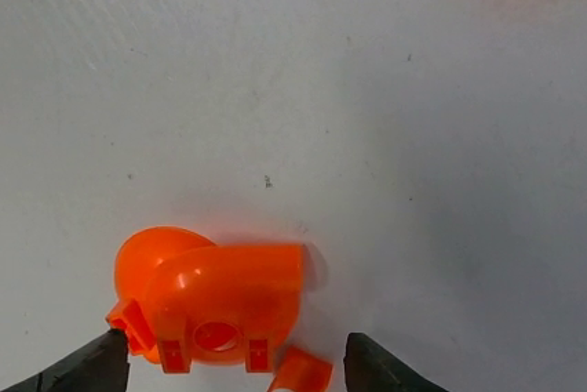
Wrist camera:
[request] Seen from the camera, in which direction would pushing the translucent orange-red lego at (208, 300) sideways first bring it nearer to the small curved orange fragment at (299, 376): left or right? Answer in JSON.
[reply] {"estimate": "right"}
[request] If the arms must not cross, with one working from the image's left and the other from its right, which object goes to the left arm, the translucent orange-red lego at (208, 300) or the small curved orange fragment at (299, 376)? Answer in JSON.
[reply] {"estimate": "the translucent orange-red lego"}
